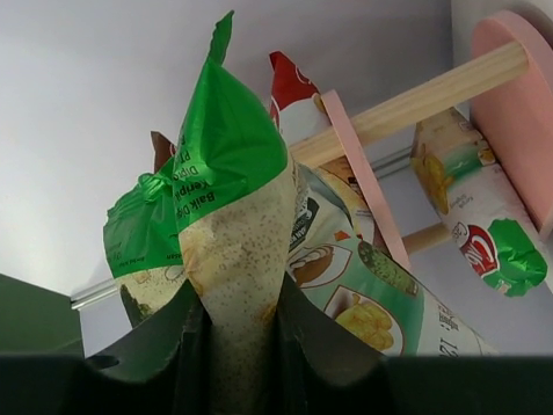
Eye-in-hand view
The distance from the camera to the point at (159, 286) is 0.170 metres.
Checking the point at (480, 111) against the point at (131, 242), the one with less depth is the point at (131, 242).
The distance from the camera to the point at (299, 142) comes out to 0.433 metres.
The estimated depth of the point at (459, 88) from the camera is 0.399 metres.
